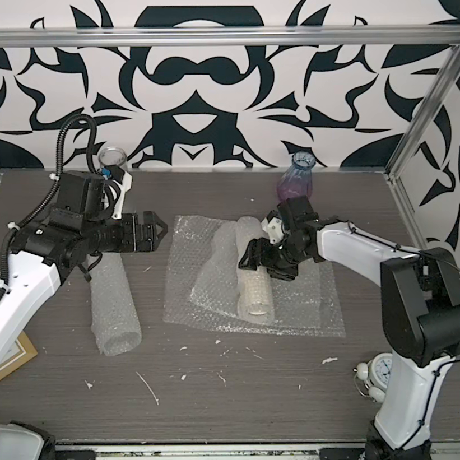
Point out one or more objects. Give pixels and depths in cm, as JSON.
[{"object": "left bubble-wrapped roll", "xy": [113, 310], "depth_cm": 86.2}, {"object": "wooden picture frame", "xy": [21, 353], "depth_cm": 86.4}, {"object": "white alarm clock", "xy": [366, 373], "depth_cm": 83.0}]
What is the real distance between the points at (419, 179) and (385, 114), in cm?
20.4
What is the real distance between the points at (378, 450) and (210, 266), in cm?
46.4
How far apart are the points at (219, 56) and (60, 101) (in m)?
0.418
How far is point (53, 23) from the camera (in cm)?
93.3
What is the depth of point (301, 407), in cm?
83.9
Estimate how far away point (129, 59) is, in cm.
100.4
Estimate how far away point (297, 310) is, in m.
0.942
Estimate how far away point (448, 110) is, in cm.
104.8
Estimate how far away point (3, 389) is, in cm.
84.7
